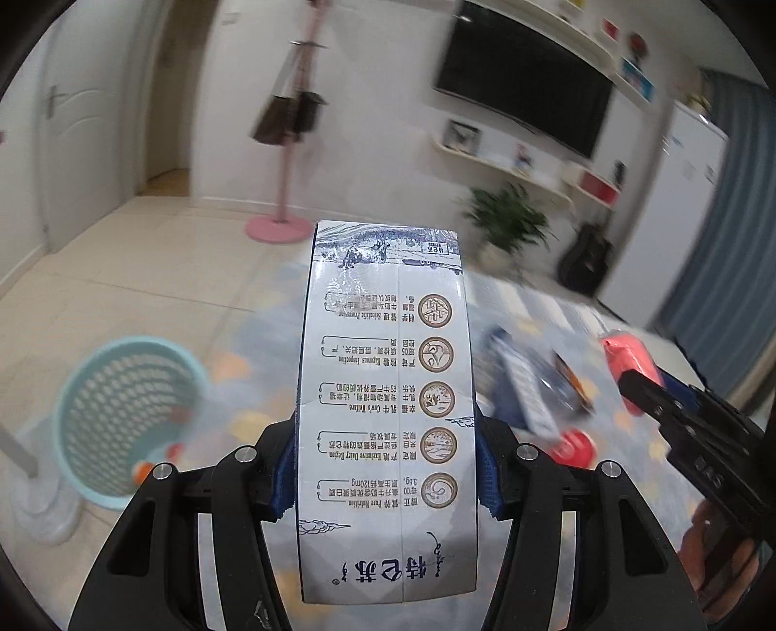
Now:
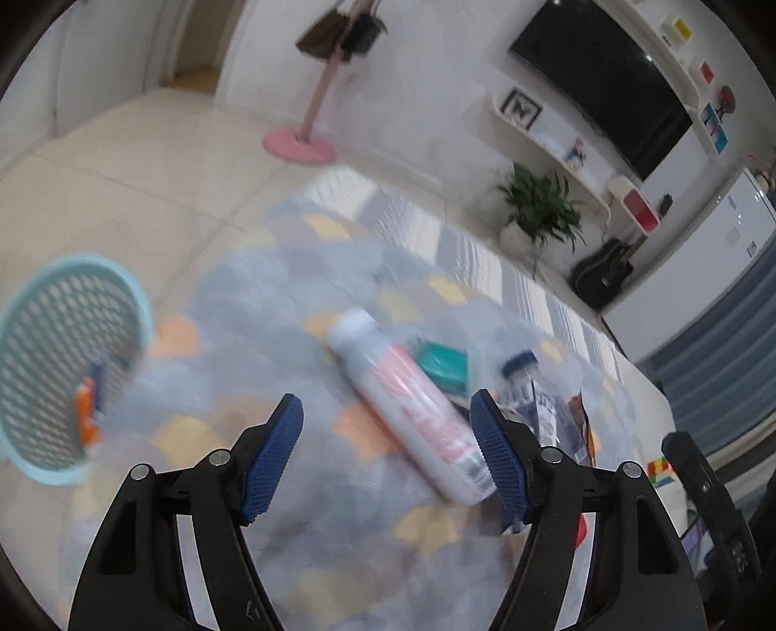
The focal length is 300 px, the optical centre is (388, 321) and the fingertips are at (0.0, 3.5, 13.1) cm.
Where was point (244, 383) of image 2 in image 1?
[289, 387]
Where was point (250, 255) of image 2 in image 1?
[271, 310]
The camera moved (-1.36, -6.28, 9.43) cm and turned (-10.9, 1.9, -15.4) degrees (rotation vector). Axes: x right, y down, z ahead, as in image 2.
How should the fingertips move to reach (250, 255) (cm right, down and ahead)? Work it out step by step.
In image 1: (271, 310)
Lens distortion: too large to triangulate
Depth by eye ≈ 25.8 cm
Right of the camera ≈ -13.0 cm
Down from the camera ≈ -6.2 cm
From the fingertips = (right, down, depth) - fingertips = (-13.0, -6.2, 25.8) - (0.0, 3.5, 13.1) = (-13.0, -9.7, 12.7) cm
Between the fingers? no
